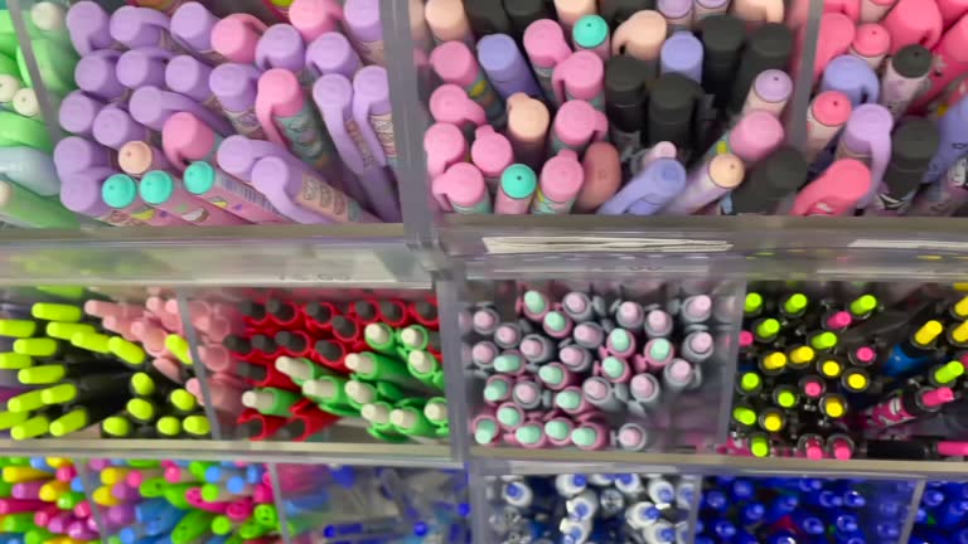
The distance between the lens and the pen cap at column 625, row 92 is 41 centimeters.
The pink marker at column 546, row 52 is at a depth of 42 centimeters.
Along the camera's viewing axis, pixel column 443, row 34 is 43 centimeters out.
The 3D distance between pixel column 443, row 34 and the pen cap at column 625, row 92 comes to 7 centimeters.
distance from the pink marker at column 546, row 52 to pixel column 270, row 103 is roughly 11 centimeters
